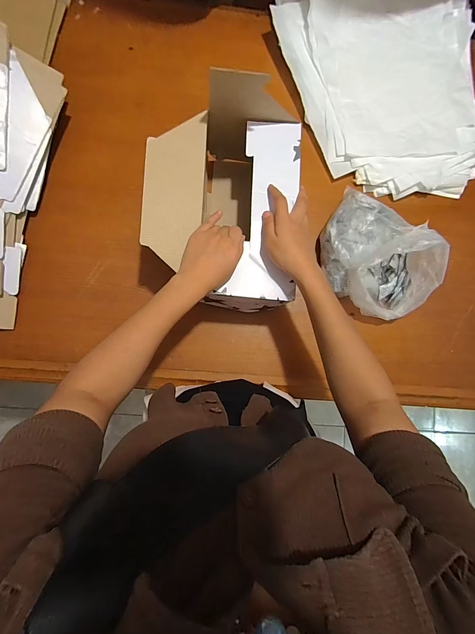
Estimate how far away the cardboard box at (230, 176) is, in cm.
50.4
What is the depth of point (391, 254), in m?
0.476
